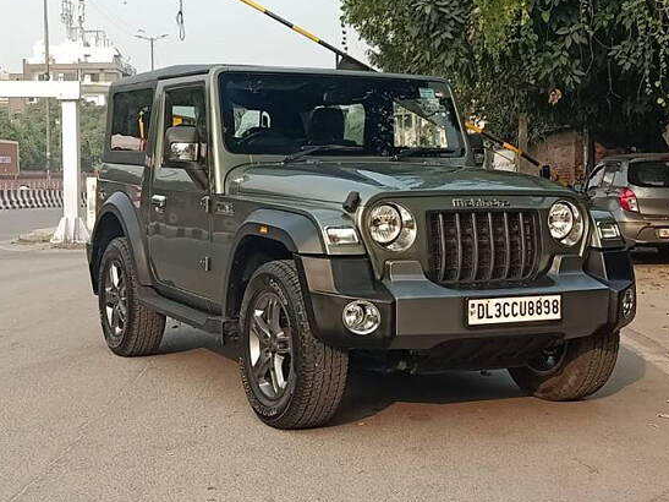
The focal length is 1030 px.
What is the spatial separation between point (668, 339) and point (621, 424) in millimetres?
3156

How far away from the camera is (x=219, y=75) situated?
6.37 m

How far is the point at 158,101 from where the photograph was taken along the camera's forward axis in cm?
713

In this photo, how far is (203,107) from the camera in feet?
21.0

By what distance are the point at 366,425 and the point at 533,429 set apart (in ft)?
2.91

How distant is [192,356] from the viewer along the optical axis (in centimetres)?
768

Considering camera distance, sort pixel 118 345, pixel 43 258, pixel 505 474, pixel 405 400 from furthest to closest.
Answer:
1. pixel 43 258
2. pixel 118 345
3. pixel 405 400
4. pixel 505 474

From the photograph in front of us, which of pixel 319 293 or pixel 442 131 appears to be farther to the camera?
pixel 442 131

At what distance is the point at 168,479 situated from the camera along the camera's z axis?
4.61m

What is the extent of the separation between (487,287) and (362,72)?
84.2 inches

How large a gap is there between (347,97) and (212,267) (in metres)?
1.38

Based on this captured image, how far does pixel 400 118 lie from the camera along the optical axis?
6578mm

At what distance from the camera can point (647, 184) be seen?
14165mm

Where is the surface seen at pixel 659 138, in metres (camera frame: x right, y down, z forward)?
(6.63, -2.28, 21.09)

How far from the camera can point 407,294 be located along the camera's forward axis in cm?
486

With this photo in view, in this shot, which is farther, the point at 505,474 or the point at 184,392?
the point at 184,392

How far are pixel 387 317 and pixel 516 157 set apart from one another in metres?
25.2

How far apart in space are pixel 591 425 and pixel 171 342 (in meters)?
3.88

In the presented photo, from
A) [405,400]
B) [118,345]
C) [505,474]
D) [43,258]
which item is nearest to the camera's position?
[505,474]

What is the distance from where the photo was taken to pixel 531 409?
5913mm

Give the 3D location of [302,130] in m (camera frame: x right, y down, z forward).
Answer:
(-0.20, -0.74, 6.37)

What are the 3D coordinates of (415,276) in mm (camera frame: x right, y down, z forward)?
(392, 122, 5013)

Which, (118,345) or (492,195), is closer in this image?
(492,195)
